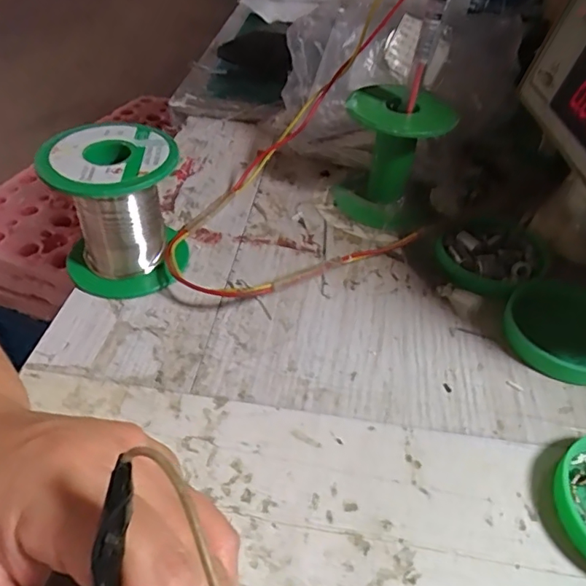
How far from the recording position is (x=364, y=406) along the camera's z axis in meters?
0.243

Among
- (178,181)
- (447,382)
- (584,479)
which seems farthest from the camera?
(178,181)

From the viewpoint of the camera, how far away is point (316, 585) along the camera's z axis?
0.609ft

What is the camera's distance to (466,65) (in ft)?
1.298

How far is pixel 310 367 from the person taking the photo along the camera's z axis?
257 mm

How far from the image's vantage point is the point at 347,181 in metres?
0.381

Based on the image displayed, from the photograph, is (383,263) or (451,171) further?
(451,171)

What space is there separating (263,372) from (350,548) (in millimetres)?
89

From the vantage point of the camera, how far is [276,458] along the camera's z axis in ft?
0.722

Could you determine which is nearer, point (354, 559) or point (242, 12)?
point (354, 559)

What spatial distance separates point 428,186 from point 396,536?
248 mm

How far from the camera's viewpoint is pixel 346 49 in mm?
382

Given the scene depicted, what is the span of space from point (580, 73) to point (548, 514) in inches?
9.43

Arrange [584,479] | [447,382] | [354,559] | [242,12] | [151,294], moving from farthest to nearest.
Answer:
[242,12]
[151,294]
[447,382]
[584,479]
[354,559]

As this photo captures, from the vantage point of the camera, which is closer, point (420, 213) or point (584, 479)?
point (584, 479)

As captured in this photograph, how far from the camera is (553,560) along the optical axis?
0.197m

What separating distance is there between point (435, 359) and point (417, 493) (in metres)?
0.075

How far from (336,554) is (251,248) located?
18.6 cm

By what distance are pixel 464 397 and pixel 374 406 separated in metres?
0.046

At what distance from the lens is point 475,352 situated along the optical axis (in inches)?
10.68

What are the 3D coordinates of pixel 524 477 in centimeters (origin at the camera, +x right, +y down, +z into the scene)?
(9.8, 7.8, 21.9)

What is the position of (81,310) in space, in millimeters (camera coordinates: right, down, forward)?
(-112, 10, 275)

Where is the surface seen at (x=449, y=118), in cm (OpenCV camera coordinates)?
(9.3, -10.4, 30.9)
